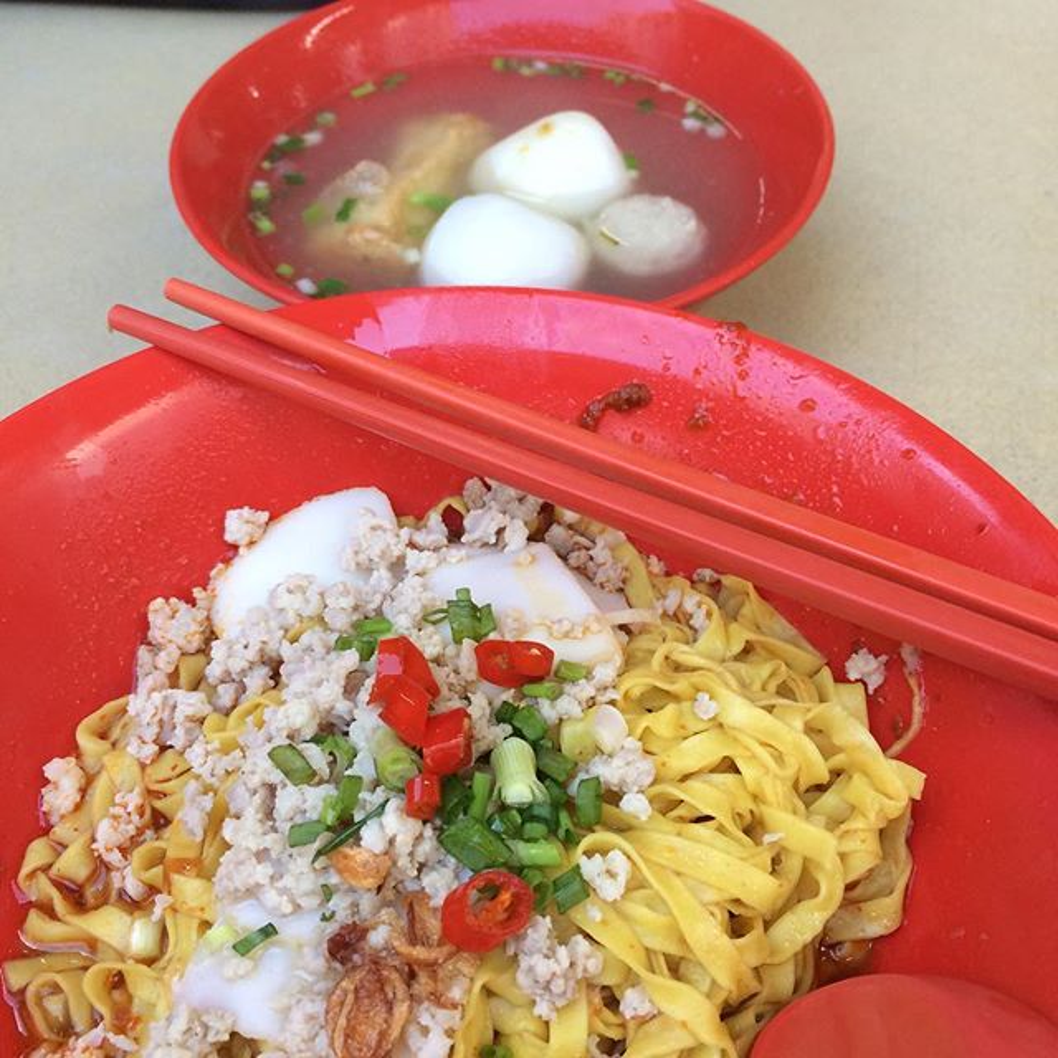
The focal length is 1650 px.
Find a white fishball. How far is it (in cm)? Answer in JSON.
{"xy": [503, 247], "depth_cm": 36.2}
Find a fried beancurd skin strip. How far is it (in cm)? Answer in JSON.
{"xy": [394, 202], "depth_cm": 39.8}
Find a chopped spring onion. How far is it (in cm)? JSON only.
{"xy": [516, 774], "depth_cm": 27.1}
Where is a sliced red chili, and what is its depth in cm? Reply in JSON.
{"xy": [486, 911], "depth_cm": 26.0}
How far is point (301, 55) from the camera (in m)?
0.42
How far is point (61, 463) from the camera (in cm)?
29.4
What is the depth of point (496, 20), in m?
0.44
